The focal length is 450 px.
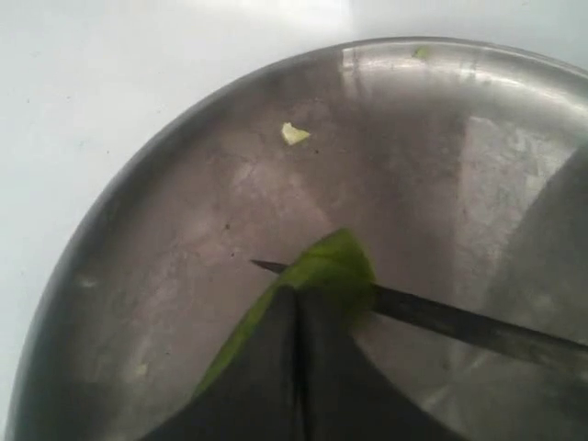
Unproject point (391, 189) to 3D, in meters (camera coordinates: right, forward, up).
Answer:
(0.036, 0.162, 0.004)

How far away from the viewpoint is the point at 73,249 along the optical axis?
150mm

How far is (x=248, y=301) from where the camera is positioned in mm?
146

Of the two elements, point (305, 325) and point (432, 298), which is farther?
point (432, 298)

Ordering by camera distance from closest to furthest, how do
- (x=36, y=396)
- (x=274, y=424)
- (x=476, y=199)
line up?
(x=274, y=424), (x=36, y=396), (x=476, y=199)

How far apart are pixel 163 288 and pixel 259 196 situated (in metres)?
0.044

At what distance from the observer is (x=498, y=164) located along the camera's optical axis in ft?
0.542

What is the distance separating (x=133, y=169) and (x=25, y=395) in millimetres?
76

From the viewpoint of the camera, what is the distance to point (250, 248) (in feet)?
0.501

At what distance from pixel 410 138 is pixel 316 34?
0.062 m

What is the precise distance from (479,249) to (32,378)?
14.5cm

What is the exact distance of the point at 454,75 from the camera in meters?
0.170

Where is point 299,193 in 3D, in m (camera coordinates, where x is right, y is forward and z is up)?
(0.003, 0.162, 0.002)

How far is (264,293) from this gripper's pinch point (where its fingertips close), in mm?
29

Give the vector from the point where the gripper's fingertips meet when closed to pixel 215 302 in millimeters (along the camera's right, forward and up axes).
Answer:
(-27, 26, -1)

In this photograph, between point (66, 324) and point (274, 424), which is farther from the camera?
point (66, 324)

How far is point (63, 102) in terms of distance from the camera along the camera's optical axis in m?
0.179

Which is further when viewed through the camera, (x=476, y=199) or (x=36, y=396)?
(x=476, y=199)

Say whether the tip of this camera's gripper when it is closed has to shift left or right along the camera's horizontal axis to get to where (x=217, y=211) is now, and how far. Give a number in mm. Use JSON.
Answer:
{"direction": "left", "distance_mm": 28}

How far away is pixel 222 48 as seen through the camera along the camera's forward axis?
7.47 inches

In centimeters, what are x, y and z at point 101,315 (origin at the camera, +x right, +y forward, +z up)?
(-6.0, 14.4, -3.6)

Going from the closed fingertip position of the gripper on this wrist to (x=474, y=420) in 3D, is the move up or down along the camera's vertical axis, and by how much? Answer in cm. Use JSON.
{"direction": "down", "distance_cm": 3.2}

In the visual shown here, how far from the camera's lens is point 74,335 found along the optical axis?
140 millimetres

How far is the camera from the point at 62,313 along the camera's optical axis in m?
0.142

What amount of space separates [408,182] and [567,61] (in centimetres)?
8.9

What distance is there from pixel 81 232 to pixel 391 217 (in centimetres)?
10.5

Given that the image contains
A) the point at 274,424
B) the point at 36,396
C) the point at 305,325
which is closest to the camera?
the point at 274,424
